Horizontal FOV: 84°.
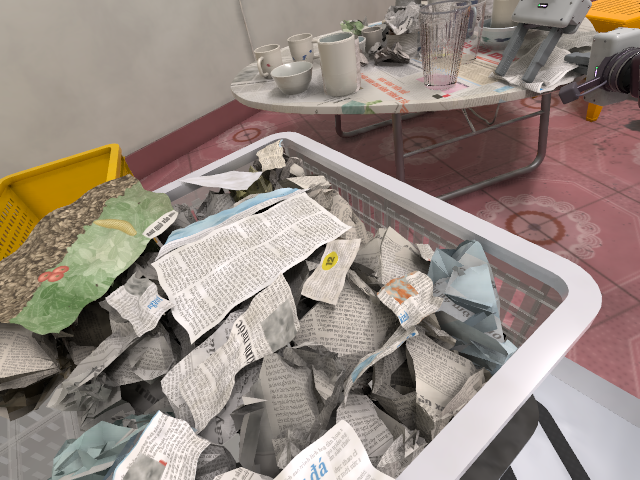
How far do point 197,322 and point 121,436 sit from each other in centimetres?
10.1

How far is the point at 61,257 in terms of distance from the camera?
1.246 feet

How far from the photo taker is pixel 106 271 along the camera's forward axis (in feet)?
1.193

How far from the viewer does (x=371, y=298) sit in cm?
30.8

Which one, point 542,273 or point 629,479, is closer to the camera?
point 542,273

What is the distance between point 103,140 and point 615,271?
1.477 metres

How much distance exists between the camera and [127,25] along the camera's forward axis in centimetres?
115.5

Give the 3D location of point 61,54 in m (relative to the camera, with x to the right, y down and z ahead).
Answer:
(-0.764, -0.548, 1.054)

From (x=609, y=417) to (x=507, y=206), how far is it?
1.691ft

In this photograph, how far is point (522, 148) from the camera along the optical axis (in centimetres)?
108.7

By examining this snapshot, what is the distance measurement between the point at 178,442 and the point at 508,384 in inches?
8.13

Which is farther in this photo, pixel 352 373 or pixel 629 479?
pixel 629 479

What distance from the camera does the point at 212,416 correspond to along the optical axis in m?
0.260

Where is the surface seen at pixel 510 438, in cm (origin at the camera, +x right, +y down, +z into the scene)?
(16.8, 17.5, 31.5)

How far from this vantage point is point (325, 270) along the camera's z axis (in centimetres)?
32.9

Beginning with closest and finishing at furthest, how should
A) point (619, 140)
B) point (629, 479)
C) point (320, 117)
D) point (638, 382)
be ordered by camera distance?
point (629, 479)
point (638, 382)
point (619, 140)
point (320, 117)

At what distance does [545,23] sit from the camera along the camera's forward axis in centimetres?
62.2

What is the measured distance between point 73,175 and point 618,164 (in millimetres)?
1467

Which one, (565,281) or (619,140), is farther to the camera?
(619,140)

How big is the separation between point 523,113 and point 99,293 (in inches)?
54.22

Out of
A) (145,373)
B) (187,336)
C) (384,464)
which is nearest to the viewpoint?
(384,464)

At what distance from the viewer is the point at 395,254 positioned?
342 mm

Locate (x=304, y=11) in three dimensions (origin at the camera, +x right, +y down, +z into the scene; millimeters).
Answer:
(-72, -1067, 1666)
